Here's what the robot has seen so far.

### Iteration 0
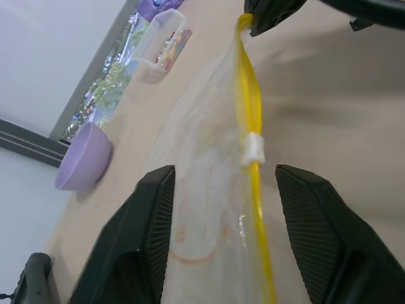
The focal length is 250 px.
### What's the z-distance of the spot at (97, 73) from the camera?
68.2 cm

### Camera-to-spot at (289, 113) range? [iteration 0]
16.5 cm


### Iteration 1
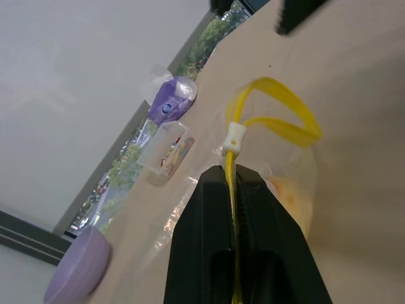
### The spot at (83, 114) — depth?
68.0 cm

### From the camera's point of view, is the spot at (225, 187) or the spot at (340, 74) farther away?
The spot at (340, 74)

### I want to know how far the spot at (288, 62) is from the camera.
30.3 cm

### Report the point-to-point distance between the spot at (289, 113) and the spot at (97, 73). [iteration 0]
65.6 cm


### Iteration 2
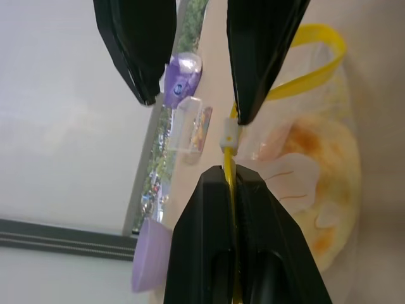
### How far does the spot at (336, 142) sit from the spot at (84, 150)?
68.5 cm

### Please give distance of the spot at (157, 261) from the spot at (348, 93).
33.8 cm

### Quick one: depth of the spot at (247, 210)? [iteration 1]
6.6 cm

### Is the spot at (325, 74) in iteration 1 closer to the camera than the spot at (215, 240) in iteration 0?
Nope


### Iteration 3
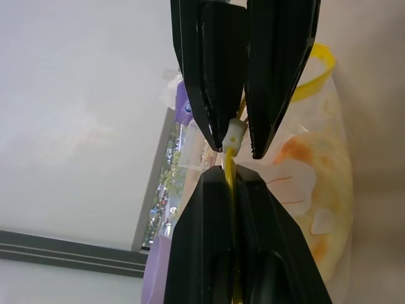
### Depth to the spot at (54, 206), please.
67.1 cm

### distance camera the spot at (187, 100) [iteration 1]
54.1 cm

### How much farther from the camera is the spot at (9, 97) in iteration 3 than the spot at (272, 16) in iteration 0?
50.8 cm

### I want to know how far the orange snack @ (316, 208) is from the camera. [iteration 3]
13.8 cm

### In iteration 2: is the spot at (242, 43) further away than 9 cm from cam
Nope

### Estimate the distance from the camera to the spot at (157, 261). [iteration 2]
37.1 cm

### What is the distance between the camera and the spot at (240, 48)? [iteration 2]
7.0 cm

